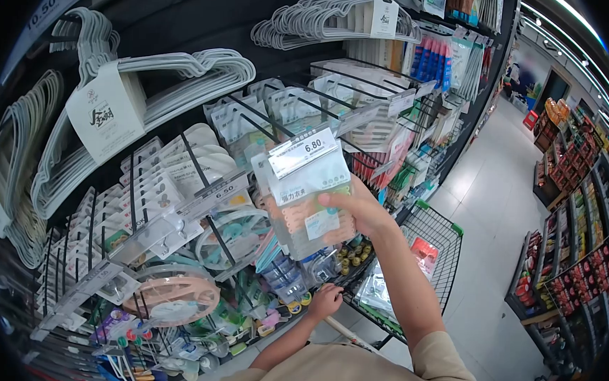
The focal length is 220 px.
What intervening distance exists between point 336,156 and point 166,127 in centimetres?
45.1

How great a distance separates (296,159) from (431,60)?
65.0 centimetres

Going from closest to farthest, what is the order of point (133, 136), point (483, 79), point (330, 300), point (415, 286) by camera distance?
point (133, 136) → point (415, 286) → point (330, 300) → point (483, 79)

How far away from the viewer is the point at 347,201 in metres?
0.309

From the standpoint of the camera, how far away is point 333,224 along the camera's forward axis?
339 mm

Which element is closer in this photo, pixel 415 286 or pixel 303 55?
pixel 415 286

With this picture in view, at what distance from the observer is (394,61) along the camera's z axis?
0.566 metres

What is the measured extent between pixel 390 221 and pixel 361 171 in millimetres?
630

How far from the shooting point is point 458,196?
214.7 centimetres

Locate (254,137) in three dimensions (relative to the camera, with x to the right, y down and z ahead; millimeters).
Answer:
(-119, -126, 489)

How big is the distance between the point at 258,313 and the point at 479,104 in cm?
207.7

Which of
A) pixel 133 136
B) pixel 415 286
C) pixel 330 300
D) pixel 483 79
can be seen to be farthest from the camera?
pixel 483 79

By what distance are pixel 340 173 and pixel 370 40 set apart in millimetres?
511

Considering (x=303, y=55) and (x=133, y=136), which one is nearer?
(x=133, y=136)

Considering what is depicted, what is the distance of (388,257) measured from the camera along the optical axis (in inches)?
13.33

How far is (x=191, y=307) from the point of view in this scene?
55.1 cm

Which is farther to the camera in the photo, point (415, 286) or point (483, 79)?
point (483, 79)

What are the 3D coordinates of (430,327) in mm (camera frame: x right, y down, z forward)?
(235, 254, 289)

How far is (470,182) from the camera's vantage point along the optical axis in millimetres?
2254

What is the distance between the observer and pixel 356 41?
0.567 m

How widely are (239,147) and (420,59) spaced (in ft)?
2.182

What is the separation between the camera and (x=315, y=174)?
0.995 feet

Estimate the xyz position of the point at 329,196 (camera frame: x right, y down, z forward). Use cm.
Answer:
(3.5, 0.8, 30.5)
